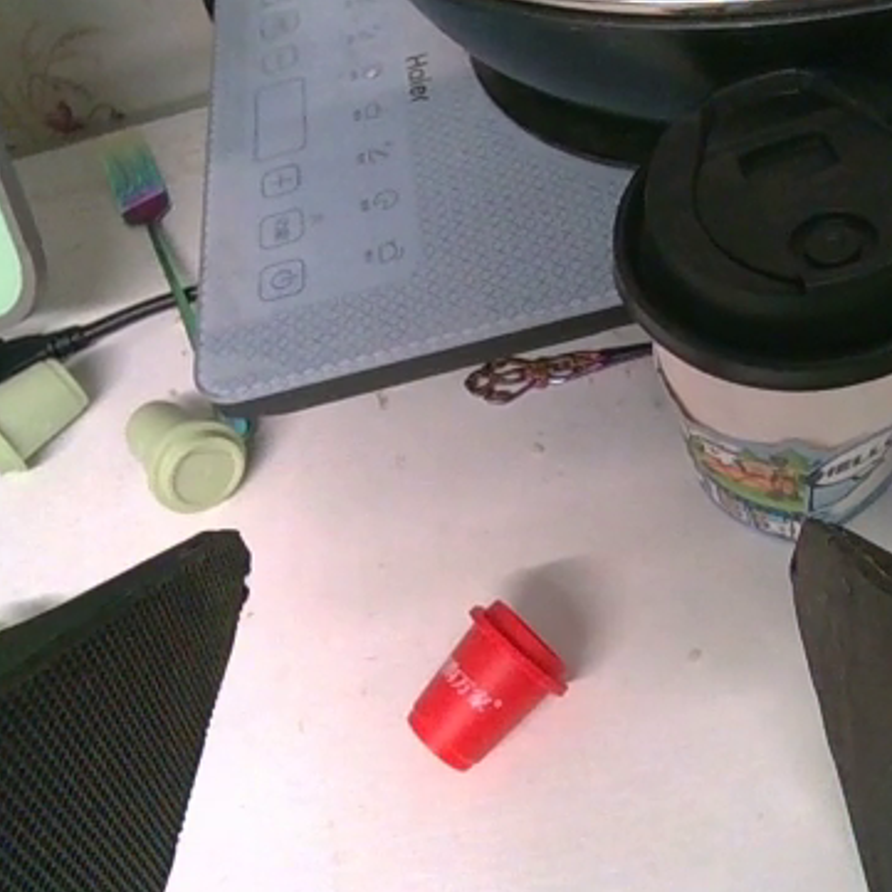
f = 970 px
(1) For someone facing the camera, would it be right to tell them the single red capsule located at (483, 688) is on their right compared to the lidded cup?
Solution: Yes.
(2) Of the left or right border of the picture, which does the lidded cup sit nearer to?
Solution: Right.
